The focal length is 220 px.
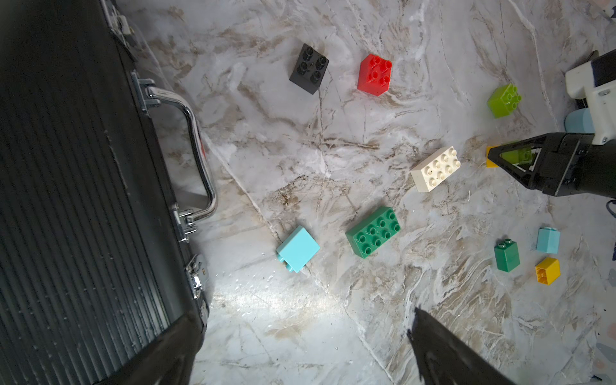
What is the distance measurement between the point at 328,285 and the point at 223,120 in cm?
21.6

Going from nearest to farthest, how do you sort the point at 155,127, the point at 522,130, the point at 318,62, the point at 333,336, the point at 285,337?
the point at 155,127 → the point at 318,62 → the point at 285,337 → the point at 333,336 → the point at 522,130

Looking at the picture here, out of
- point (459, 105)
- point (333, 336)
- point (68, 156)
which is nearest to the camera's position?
point (68, 156)

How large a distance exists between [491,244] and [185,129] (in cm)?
47.7

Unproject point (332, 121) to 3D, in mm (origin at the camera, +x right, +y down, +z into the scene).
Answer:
(34, -89, 263)

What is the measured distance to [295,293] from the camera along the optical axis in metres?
0.258

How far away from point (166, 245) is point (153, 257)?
11 millimetres

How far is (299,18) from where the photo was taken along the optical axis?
24.4 centimetres

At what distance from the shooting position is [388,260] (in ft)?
0.978

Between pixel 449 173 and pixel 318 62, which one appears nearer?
pixel 318 62

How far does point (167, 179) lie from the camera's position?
0.638ft

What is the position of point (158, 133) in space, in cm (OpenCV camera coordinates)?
(-14.0, -6.0, 20.7)

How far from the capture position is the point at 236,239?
9.22 inches

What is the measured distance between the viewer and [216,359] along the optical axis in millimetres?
234

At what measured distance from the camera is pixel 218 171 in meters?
0.226

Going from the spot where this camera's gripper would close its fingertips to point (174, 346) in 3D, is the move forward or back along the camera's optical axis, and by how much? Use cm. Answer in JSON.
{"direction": "back", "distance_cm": 1.8}

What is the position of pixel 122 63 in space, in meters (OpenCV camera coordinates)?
(-0.135, -0.096, 0.161)

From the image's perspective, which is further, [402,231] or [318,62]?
[402,231]

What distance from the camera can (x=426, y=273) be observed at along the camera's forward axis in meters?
0.321

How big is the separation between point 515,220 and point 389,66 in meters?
0.349

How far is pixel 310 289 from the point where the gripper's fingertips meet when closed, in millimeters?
176

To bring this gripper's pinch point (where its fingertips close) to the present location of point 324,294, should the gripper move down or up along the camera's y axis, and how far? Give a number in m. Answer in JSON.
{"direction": "down", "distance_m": 0.059}

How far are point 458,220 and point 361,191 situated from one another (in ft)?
0.599

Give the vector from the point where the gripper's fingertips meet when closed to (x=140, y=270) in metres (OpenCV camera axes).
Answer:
(-0.116, -0.004, 0.058)

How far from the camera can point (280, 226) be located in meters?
0.249

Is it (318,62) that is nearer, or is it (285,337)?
(318,62)

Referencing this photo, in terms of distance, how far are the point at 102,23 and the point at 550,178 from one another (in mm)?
458
